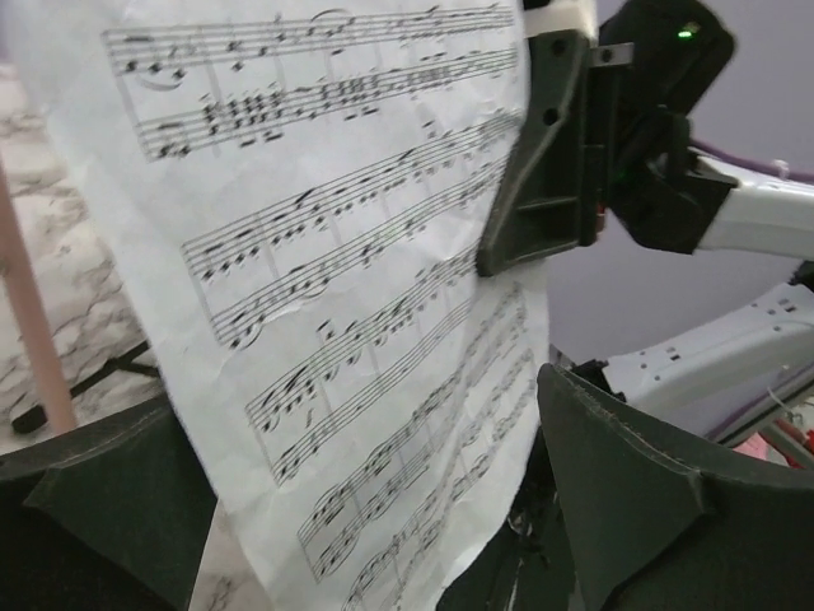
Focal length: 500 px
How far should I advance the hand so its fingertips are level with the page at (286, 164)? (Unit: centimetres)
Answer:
roughly 2.7 centimetres
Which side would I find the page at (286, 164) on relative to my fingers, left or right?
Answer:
left
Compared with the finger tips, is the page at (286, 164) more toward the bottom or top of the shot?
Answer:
top
